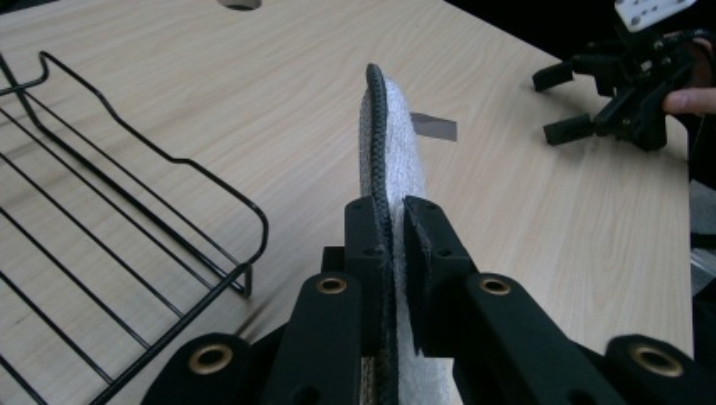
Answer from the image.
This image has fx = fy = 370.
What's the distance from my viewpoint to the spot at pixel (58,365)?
6.9 inches
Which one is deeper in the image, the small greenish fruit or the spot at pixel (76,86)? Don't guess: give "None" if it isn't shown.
None
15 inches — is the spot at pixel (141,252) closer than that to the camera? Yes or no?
Yes
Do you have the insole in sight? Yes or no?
Yes
